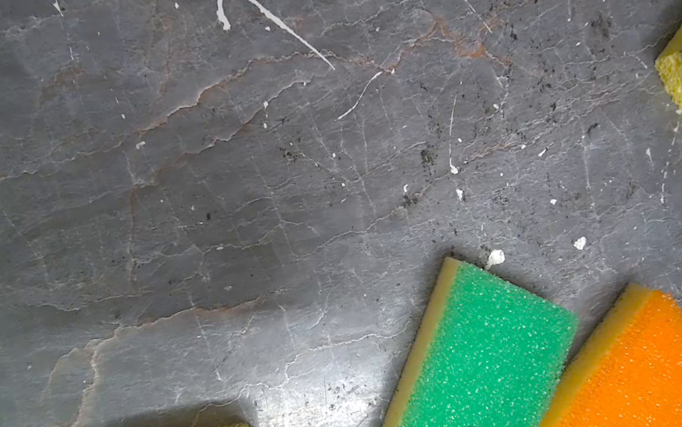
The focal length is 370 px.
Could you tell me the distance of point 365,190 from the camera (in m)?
0.197

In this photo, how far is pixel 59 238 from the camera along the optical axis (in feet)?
0.545

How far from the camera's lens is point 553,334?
0.190 metres

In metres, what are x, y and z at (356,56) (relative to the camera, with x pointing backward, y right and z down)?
(-0.200, 0.007, -0.074)

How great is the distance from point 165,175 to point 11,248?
3.01 inches

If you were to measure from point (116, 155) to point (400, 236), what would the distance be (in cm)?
14.5

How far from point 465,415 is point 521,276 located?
0.078 m

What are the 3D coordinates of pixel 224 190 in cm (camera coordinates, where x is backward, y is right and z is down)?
(-18.2, -5.8, -1.0)

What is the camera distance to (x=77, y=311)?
16.5 centimetres

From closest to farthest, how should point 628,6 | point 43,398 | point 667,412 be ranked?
point 43,398
point 667,412
point 628,6

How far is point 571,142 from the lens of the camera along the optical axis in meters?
0.222

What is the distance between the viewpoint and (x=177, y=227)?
177mm

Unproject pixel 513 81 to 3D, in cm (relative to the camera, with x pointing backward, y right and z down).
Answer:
(-21.7, 9.3, -6.6)

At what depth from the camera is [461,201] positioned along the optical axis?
20.7 cm

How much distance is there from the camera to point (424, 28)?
0.683ft

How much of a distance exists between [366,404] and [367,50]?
17.2cm

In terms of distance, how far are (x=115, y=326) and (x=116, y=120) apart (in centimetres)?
9.2

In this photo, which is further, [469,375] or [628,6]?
[628,6]

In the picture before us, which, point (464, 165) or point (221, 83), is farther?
point (464, 165)

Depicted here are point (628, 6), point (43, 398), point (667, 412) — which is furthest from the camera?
point (628, 6)

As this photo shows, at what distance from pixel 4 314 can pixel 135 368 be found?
0.205ft

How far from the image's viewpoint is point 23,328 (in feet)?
0.526
